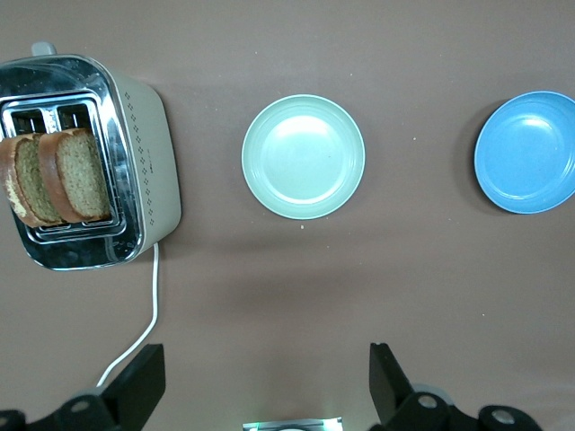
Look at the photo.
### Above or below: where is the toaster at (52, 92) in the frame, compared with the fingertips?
In the frame, the toaster at (52, 92) is above the fingertips.

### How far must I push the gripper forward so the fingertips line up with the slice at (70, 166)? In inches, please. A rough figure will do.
9 inches along the approach axis.

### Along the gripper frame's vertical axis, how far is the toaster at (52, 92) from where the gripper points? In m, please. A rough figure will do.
Go 0.18 metres up.

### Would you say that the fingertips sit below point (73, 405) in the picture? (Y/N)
N.

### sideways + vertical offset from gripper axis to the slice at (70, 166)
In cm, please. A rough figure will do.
Move 23 centimetres left and 10 centimetres up.

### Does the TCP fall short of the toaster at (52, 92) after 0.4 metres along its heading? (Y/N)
N

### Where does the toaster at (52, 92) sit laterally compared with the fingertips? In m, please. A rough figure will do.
I'd say 0.25 metres left.

